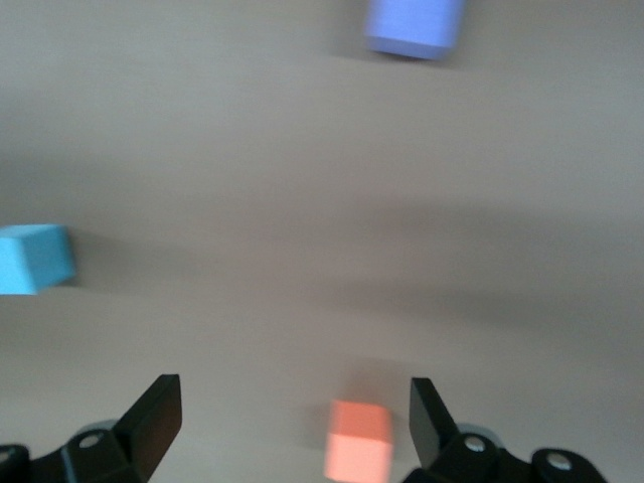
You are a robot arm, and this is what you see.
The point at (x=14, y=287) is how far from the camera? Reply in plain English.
The distance from the camera to the point at (x=14, y=287) is 0.390 meters.
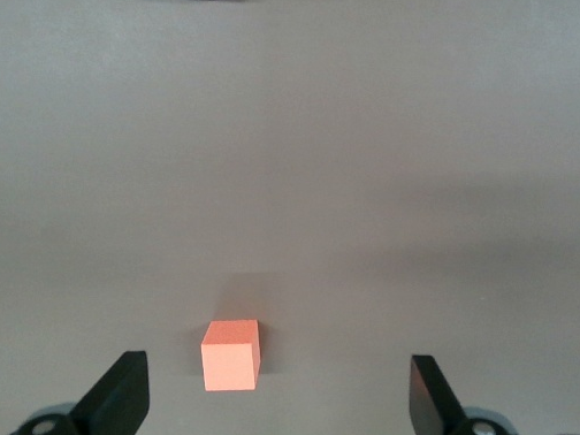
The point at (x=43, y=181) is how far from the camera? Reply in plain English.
The distance from the camera to the point at (x=43, y=181) is 0.535 meters.
